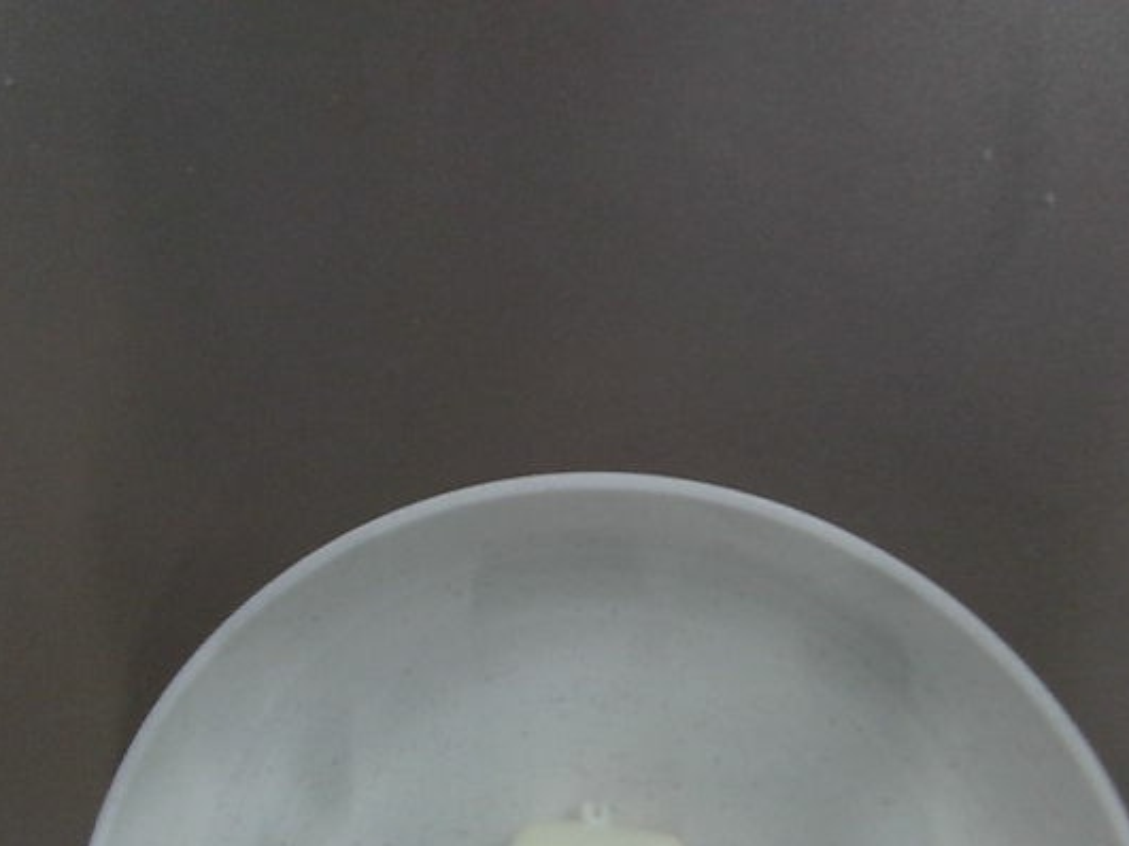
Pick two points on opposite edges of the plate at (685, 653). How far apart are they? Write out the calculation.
Physical size ≈ 16.9 cm
Edges: (132, 747), (1085, 747)
Apparent size = 1085 - 132 = 953 px
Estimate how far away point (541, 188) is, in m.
0.205
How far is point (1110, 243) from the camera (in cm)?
18.9
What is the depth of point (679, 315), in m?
0.201
